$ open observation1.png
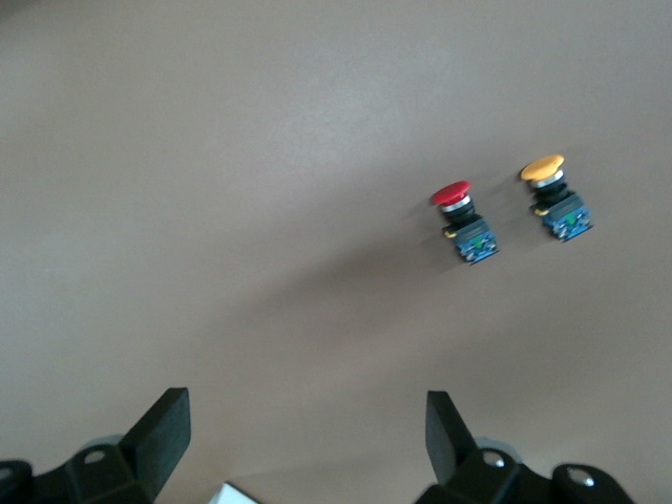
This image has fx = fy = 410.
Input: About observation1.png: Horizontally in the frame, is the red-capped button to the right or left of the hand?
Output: Right.
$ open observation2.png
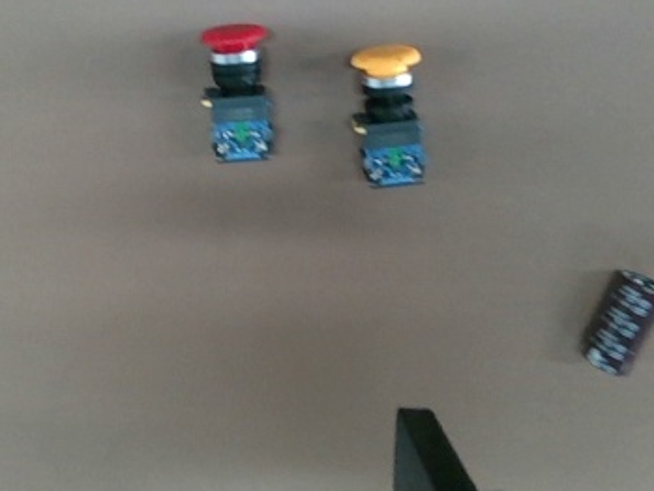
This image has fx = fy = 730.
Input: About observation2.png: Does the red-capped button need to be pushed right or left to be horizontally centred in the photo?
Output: Right.
